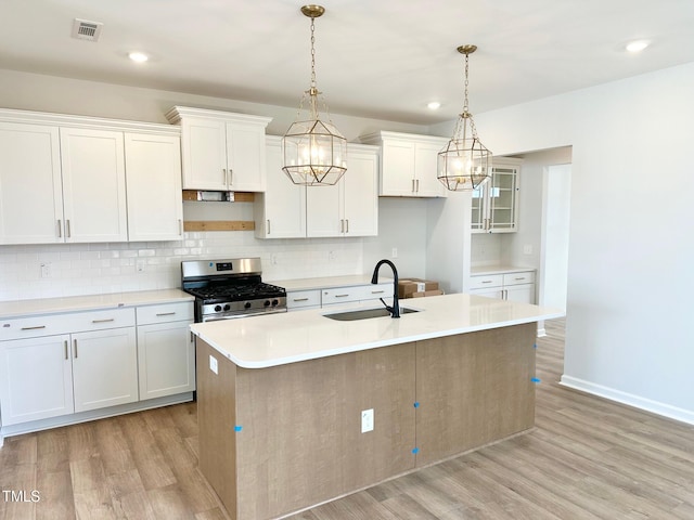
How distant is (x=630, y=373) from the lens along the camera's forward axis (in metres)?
3.97

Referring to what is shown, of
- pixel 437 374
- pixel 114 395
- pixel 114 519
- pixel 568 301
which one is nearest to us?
pixel 114 519

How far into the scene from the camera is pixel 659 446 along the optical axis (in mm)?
3229

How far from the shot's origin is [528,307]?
10.9 feet

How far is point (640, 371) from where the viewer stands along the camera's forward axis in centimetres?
390

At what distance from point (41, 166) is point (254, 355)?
2540 mm

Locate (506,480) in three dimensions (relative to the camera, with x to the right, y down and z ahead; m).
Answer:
(0.93, 1.29, 2.80)

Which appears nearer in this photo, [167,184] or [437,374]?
[437,374]

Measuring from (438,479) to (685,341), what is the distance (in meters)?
2.29

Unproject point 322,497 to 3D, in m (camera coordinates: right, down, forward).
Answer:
(-0.13, 1.27, 2.56)

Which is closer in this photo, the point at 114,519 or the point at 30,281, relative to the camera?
the point at 114,519

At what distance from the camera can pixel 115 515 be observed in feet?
8.09

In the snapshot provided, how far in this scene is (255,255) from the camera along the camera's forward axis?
4770mm

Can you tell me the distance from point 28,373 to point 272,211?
2.30 metres

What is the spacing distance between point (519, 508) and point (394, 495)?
2.17 feet

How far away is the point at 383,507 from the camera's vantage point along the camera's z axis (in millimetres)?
2535

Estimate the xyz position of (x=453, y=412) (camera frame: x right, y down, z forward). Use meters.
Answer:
(0.68, 0.96, 3.03)

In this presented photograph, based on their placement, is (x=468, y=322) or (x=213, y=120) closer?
(x=468, y=322)

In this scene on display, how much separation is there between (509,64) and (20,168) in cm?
365

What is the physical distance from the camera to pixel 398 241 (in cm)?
573

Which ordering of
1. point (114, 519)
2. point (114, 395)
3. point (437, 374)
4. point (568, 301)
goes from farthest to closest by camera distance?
point (568, 301) > point (114, 395) > point (437, 374) > point (114, 519)

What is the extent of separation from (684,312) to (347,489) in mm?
2871

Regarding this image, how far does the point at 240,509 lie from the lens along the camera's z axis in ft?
7.61
